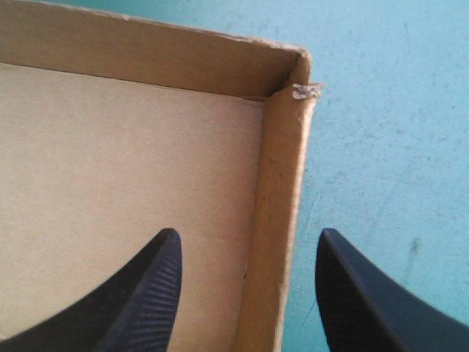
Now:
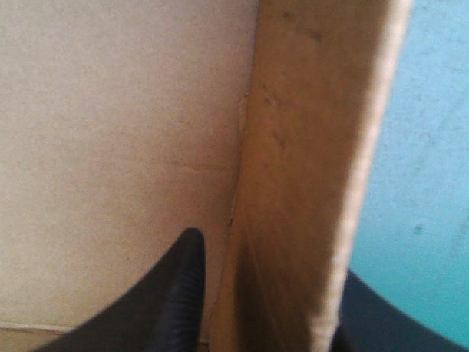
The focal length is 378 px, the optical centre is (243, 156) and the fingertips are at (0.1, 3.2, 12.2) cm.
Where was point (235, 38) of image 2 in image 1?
[247, 160]
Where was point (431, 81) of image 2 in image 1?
[369, 184]
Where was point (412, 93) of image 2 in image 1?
[358, 192]
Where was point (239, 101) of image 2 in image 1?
[250, 196]
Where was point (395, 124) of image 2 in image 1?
[349, 211]
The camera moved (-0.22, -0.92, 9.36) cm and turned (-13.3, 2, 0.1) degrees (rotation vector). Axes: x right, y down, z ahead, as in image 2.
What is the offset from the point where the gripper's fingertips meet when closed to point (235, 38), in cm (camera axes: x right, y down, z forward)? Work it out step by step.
Match in image 1: (247, 160)
Lens distortion: small
Without the rotation = (247, 160) rotated by (13.3, -2, -0.1) degrees = (234, 71)
Shift in y = 71 − 38 = 33 px
Pixels from centre = 71 − 156 = -85 px
Depth = (focal length × move down − pixels from centre × move ahead) ÷ shift = (378 × (-0.92) − (-85) × 9.36) ÷ 33 = (-347.76 − (-795.6)) ÷ 33 = 447.84 ÷ 33 = 13.6 cm
Right of the camera = (x − centre x) × depth ÷ focal length = (235 − 243) × 13.6 ÷ 378 = -0.3 cm
Down from the camera = (y − centre y) × depth ÷ focal length = (38 − 156) × 13.6 ÷ 378 = -4.2 cm
Offset = (right, down, depth) − fingertips = (-0.3, -4.2, 13.6) − (0.1, 3.2, 12.2) = (-0.4, -7.4, 1.4) cm
Is that point where the fingertips would close? no
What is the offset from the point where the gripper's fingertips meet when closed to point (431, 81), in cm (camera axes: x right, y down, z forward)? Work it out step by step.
Match in image 1: (369, 184)
Lens distortion: small
Without the rotation = (369, 184) rotated by (13.3, -2, -0.1) degrees = (356, 96)
Shift in x = 356 − 431 = -75 px
Pixels from centre = 356 − 243 = 113 px
Depth = (focal length × move right − pixels from centre × move ahead) ÷ shift = (378 × (-0.22) − 113 × 9.36) ÷ (-75) = (-83.16 − 1057.68) ÷ (-75) = -1140.84 ÷ (-75) = 15.2 cm
Right of the camera = (x − centre x) × depth ÷ focal length = (431 − 243) × 15.2 ÷ 378 = 7.6 cm
Down from the camera = (y − centre y) × depth ÷ focal length = (81 − 156) × 15.2 ÷ 378 = -3.0 cm
Offset = (right, down, depth) − fingertips = (7.6, -3.0, 15.2) − (0.1, 3.2, 12.2) = (7.5, -6.2, 3.0) cm
Is that point where the fingertips would close? no
